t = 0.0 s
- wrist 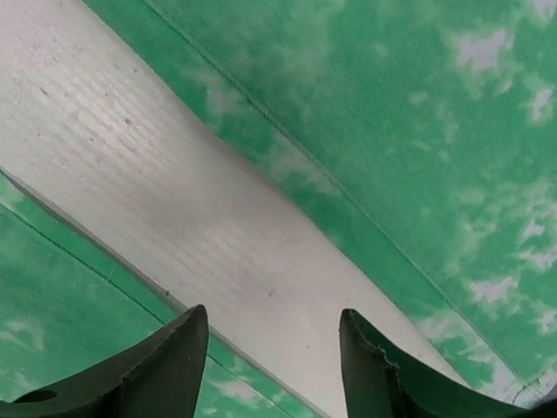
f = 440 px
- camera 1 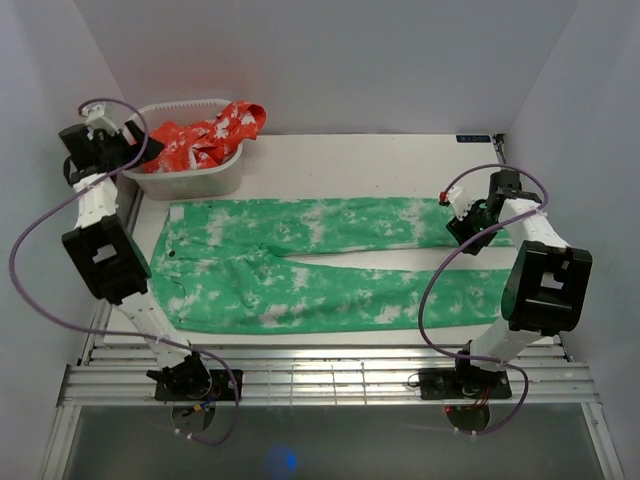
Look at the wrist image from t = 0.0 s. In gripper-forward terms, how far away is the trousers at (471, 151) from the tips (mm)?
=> 68
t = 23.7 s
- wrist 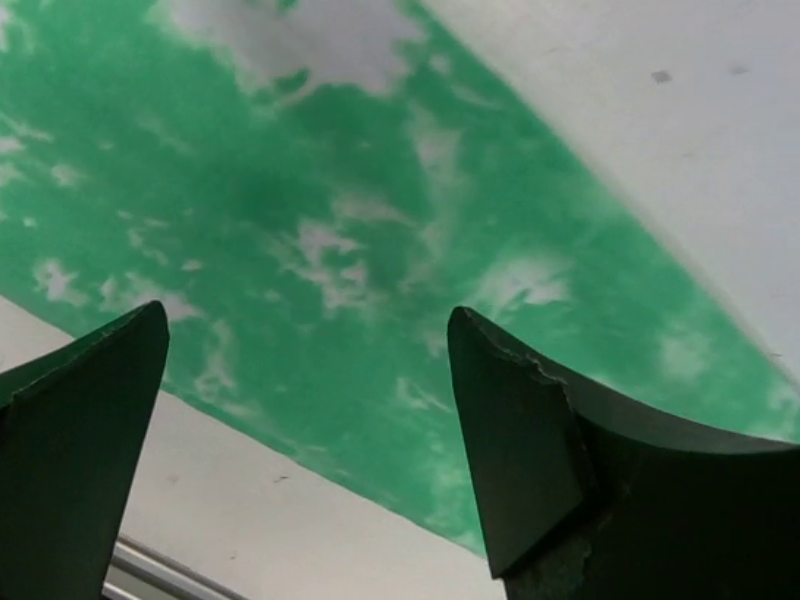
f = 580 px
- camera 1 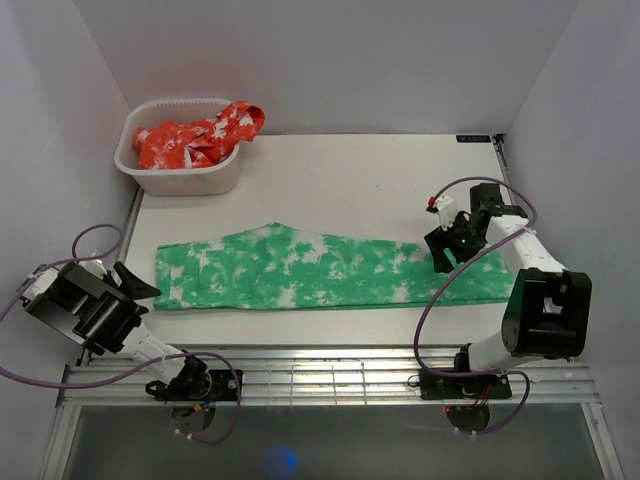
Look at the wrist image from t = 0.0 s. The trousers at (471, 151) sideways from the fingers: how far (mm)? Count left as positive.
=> -79
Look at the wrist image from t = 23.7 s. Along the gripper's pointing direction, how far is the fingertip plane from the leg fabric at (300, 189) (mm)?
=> 58
